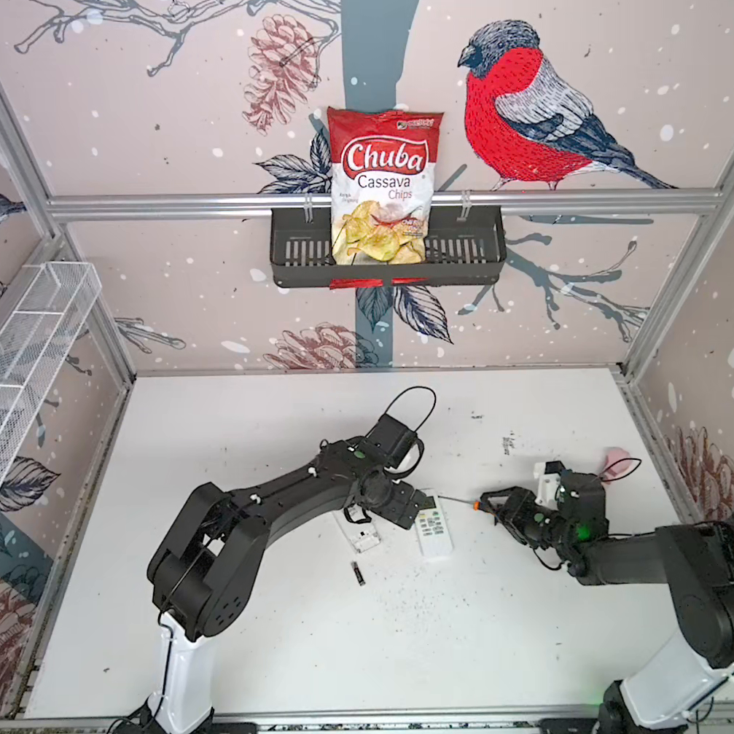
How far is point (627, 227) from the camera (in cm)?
100.9
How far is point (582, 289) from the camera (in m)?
1.120
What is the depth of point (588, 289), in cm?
112.0
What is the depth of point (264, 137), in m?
0.897
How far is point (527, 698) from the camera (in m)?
0.797
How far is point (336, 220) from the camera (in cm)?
89.0
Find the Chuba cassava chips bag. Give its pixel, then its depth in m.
(383, 164), 0.843 m
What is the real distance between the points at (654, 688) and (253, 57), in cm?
101.1
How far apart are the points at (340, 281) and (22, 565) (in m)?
0.727
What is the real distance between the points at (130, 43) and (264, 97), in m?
0.204
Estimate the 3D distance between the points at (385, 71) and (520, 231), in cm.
38.2
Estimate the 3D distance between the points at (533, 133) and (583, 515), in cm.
63.6
